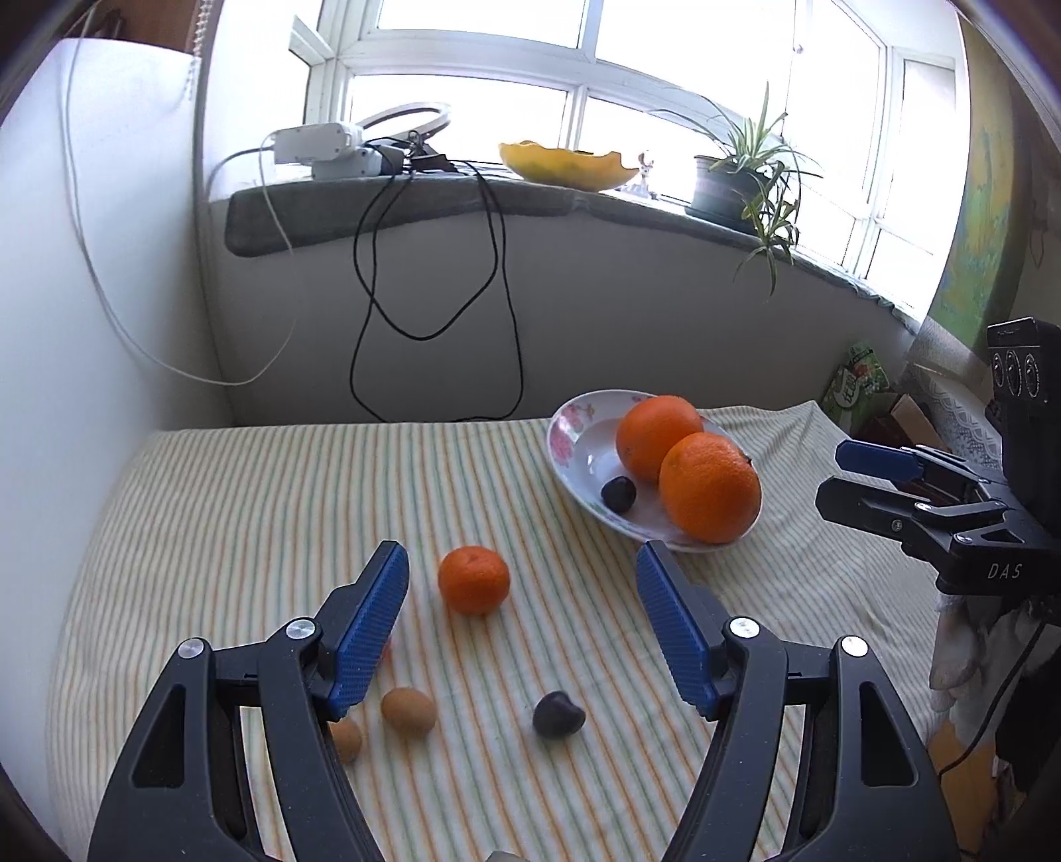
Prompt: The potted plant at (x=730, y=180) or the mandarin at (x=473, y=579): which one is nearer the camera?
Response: The mandarin.

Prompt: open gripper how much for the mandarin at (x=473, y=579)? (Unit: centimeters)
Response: 3.9 cm.

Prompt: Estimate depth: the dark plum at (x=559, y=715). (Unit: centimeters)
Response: 15.7 cm.

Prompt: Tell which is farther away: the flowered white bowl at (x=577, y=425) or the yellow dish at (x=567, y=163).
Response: The yellow dish.

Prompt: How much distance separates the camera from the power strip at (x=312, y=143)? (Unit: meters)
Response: 0.340 m.

